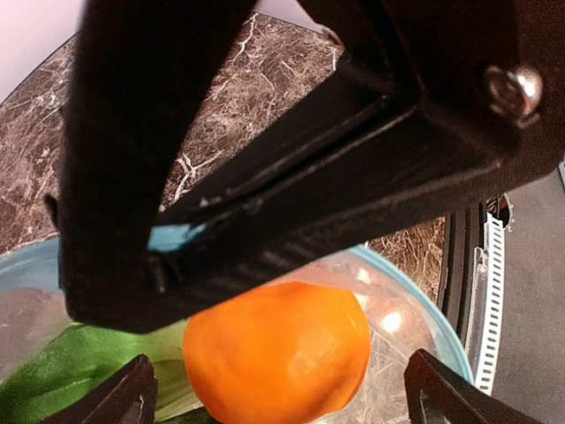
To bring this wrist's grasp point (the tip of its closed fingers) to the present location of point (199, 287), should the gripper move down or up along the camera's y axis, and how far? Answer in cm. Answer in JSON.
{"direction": "up", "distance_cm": 4.3}

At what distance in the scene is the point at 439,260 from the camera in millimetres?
346

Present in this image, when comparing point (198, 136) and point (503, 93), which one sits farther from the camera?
point (198, 136)

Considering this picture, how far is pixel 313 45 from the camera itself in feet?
1.621

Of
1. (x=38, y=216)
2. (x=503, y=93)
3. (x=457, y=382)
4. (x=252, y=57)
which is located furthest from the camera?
(x=252, y=57)

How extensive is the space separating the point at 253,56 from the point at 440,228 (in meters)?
0.386

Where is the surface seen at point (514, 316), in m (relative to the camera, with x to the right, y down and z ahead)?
(0.350, 0.151, 0.329)

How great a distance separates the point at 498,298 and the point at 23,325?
59.0cm

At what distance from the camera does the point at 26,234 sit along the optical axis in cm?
26.6

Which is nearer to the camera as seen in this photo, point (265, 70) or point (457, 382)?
point (457, 382)

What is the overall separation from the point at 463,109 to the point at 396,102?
0.49 inches

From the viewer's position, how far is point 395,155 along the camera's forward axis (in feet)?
0.134

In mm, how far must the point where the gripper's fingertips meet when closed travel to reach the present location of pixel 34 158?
403

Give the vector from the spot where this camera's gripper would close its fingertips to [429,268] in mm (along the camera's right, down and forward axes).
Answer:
(189, 14, 246)

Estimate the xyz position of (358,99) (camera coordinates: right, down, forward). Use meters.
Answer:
(0.014, -0.020, 0.049)

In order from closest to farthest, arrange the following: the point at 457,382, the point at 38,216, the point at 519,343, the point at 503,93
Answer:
the point at 503,93, the point at 457,382, the point at 38,216, the point at 519,343

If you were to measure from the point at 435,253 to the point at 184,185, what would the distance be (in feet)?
1.047

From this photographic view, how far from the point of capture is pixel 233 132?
372mm

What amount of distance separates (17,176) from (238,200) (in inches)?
16.17

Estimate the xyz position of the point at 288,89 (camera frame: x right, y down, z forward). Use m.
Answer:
(0.020, -0.183, 0.425)

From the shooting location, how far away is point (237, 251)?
4.1cm

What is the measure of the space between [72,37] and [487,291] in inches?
31.99

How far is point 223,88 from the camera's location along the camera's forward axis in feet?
1.329

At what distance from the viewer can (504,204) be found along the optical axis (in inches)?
16.42

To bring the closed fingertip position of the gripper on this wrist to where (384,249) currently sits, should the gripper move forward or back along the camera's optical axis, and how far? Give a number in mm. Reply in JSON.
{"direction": "forward", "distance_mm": 246}

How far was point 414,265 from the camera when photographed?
13.25 inches

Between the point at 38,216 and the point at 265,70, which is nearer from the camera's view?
the point at 38,216
